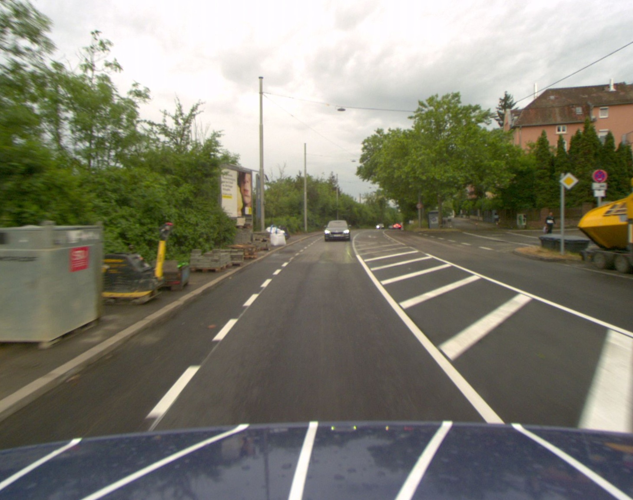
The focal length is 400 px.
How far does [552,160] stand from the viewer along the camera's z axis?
33.8 m

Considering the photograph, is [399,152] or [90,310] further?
[399,152]

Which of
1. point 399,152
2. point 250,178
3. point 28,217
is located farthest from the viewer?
point 399,152

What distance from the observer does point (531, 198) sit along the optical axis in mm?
34643

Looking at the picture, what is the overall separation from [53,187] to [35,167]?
0.46 metres

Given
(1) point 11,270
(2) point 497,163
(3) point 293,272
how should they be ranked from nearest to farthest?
(1) point 11,270 < (3) point 293,272 < (2) point 497,163

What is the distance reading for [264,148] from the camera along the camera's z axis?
2381cm

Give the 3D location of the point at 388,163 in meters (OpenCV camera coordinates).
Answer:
(6.78, -8.23, 36.99)

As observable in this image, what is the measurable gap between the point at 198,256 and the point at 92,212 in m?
2.91

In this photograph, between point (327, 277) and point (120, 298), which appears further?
point (327, 277)

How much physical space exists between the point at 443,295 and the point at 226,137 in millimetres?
9997

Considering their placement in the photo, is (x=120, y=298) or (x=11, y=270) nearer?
(x=11, y=270)

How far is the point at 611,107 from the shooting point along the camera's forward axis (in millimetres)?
45805

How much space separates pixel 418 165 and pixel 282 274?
2507cm

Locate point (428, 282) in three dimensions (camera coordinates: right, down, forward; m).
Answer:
(2.74, 0.79, 9.84)

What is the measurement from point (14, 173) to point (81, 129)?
6543 millimetres

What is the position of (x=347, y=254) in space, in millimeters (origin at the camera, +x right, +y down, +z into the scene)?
(1328, 173, 17294)

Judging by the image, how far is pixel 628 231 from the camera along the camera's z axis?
10.2m

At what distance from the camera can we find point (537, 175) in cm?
3395

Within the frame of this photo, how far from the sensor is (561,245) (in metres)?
14.8

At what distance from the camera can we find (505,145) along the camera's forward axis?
33764 millimetres

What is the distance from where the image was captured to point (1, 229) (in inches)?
233

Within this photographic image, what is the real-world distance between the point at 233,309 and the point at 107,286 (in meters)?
2.18
